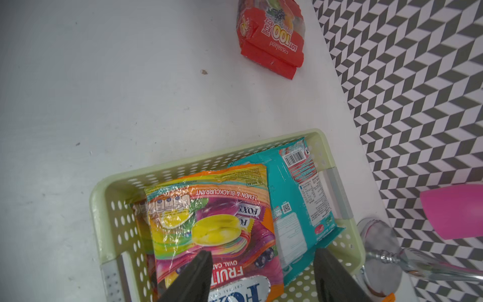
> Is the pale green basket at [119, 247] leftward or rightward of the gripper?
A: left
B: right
A
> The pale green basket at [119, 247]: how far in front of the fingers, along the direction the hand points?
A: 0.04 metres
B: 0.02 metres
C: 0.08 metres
A
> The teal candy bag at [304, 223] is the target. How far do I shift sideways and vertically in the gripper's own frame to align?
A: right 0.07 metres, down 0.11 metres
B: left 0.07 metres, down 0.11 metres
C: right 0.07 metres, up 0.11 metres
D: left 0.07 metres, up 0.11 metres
A
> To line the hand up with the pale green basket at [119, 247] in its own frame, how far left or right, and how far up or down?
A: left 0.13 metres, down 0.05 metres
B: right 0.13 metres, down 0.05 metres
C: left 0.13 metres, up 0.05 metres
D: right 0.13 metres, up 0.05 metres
A
